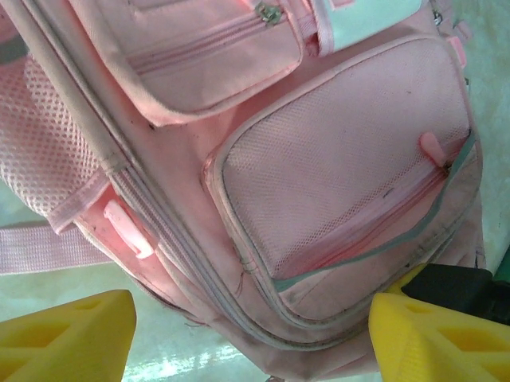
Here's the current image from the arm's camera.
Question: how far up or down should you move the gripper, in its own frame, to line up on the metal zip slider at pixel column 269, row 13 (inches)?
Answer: up: 3.4 in

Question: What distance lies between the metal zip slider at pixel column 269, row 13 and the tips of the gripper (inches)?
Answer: 6.4 in

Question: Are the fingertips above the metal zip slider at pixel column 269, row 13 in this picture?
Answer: no

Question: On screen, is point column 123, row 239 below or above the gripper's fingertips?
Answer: above

